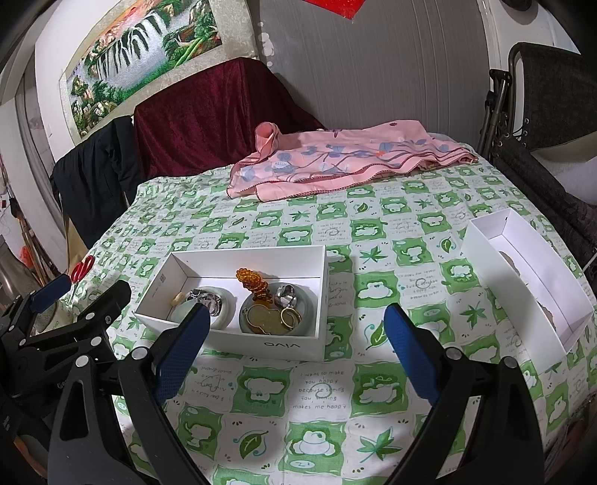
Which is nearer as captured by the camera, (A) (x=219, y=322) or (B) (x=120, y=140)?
(A) (x=219, y=322)

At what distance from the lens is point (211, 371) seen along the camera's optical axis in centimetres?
17.6

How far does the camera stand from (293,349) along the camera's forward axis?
0.514 ft

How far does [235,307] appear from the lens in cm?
22.8

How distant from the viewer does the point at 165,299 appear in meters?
0.230

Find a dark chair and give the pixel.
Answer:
(553, 93)

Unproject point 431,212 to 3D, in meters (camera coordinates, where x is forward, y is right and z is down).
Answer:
(0.285, 0.194, -0.046)

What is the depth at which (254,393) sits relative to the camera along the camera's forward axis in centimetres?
15.6

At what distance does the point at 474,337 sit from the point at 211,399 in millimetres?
235

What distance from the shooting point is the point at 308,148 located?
543 mm

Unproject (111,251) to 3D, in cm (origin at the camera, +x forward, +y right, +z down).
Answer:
(38.7, -41.1, 1.4)

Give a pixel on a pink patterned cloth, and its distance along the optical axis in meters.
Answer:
(343, 162), 0.406 meters

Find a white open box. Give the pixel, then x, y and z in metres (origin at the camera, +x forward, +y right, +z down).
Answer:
(295, 345), at (0.153, -0.001, 0.072)

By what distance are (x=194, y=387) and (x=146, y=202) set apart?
576 millimetres

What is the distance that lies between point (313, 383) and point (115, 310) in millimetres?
153

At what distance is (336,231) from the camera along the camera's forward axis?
0.292 m

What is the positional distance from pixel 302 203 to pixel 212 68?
44.0cm

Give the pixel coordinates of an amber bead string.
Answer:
(251, 281)

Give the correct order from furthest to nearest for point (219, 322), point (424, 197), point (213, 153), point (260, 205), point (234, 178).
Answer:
point (213, 153)
point (234, 178)
point (260, 205)
point (424, 197)
point (219, 322)

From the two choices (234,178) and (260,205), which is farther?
(234,178)

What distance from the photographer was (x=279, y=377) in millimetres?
165
